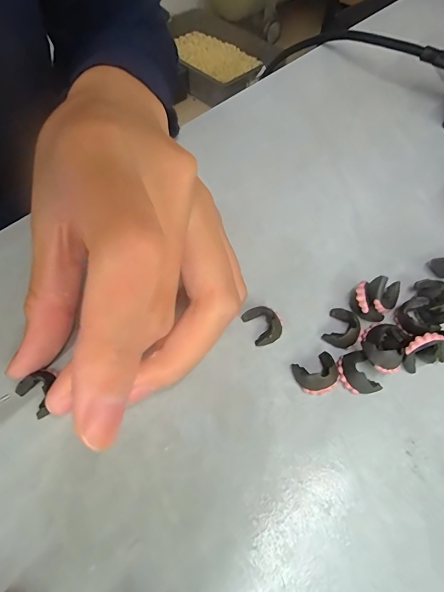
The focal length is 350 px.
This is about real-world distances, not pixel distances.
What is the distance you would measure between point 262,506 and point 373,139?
197 millimetres

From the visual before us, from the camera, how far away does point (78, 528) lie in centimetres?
10.9

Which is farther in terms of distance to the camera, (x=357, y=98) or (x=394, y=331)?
(x=357, y=98)

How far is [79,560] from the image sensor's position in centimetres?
10.4

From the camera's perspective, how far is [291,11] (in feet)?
5.51

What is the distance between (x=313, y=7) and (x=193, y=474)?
2.10 m

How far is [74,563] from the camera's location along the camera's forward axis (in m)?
0.10

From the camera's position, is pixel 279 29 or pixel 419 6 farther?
pixel 279 29

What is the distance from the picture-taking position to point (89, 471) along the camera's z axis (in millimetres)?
116

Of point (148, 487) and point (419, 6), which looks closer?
point (148, 487)

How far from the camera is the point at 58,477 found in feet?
0.38

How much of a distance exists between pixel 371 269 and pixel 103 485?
0.13 m

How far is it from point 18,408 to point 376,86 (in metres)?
0.27

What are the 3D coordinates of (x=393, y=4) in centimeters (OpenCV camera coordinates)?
(16.9, -28.8, 35.0)

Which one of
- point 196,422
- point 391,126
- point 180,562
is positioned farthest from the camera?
point 391,126

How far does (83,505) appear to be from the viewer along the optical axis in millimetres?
111

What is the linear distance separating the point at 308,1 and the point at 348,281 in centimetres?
204.1

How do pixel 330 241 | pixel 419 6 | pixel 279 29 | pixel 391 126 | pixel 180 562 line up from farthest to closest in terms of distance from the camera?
pixel 279 29, pixel 419 6, pixel 391 126, pixel 330 241, pixel 180 562

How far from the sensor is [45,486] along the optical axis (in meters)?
0.11

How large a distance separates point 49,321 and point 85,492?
0.06 metres

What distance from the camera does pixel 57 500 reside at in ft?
0.37

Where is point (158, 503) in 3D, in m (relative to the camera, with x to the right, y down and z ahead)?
(-0.020, 0.065, 0.112)

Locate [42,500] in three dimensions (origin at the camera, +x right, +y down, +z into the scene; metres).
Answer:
(-0.057, 0.065, 0.112)
